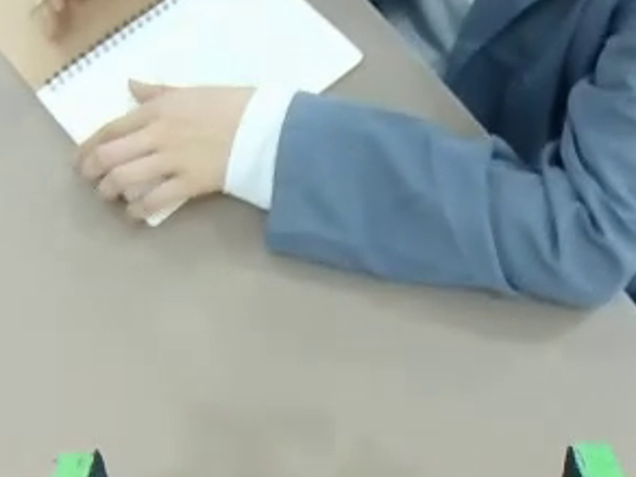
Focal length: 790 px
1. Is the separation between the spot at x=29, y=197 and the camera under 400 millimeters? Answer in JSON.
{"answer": false}
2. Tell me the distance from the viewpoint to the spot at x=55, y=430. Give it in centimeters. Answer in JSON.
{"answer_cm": 50.1}
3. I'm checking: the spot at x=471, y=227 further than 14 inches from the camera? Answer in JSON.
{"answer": true}
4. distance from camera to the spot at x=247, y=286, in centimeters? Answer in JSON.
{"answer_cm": 54.1}
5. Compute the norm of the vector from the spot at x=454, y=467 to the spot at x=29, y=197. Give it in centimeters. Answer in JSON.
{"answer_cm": 35.5}
